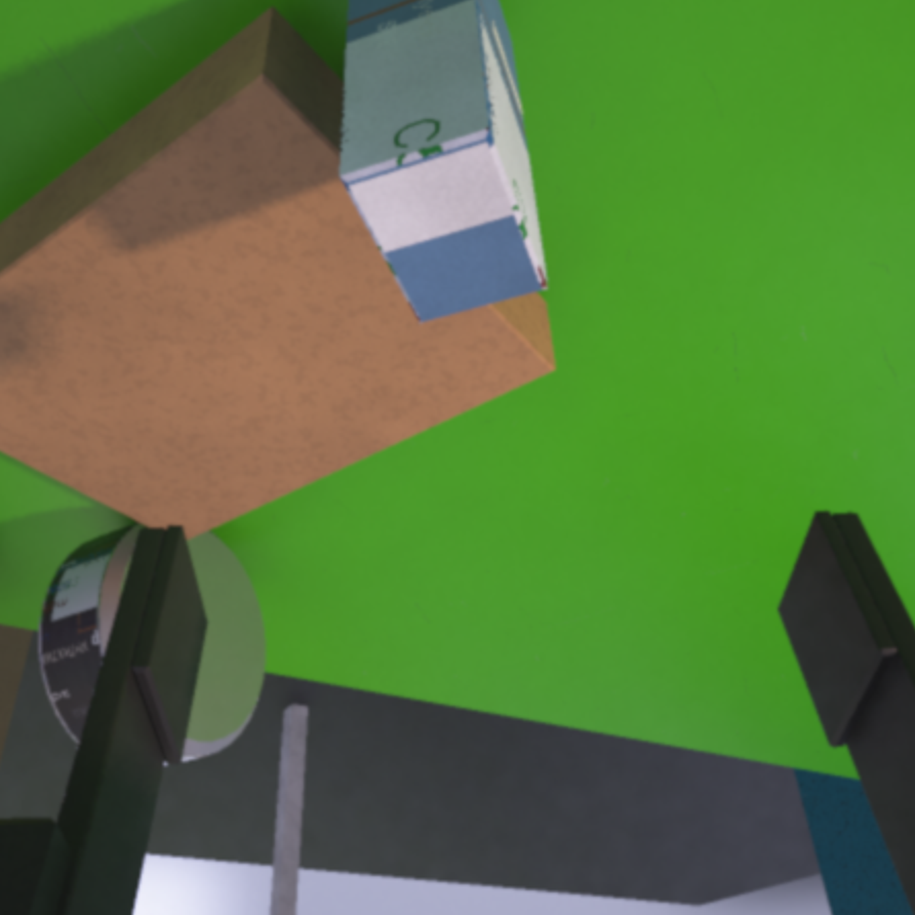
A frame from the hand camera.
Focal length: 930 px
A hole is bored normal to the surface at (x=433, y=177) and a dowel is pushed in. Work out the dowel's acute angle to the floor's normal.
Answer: 0°.
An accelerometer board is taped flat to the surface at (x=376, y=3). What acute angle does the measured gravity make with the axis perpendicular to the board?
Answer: 90°.
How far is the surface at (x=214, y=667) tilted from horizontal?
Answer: 90°.
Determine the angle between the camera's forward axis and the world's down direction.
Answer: 55°.
